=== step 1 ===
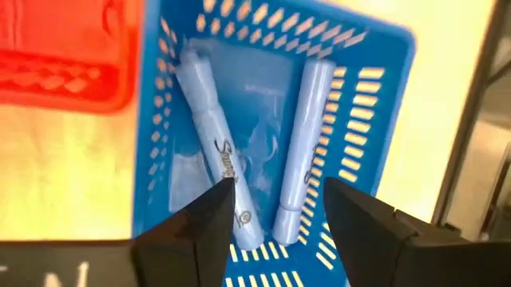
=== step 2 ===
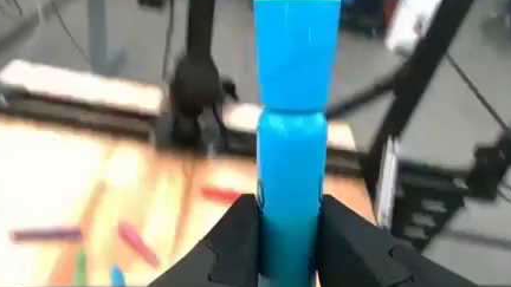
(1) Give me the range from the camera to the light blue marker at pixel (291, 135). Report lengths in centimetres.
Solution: 8.3 centimeters
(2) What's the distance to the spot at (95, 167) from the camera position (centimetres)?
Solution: 63.6 centimeters
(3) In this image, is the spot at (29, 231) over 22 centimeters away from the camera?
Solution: yes
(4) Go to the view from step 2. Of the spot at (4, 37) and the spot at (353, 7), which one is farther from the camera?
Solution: the spot at (353, 7)
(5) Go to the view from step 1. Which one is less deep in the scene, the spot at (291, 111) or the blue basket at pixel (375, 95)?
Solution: the blue basket at pixel (375, 95)
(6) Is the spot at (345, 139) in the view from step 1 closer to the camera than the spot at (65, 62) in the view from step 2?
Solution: yes
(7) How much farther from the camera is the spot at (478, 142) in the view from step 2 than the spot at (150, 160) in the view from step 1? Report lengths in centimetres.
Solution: 266.9 centimeters
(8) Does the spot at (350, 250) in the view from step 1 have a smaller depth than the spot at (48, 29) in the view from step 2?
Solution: yes
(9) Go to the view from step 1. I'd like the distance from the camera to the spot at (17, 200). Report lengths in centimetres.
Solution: 13.3 centimeters
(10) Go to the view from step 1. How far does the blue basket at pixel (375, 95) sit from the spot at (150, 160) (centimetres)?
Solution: 11.0 centimeters
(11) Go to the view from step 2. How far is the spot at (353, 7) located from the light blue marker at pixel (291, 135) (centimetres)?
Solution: 413.2 centimeters
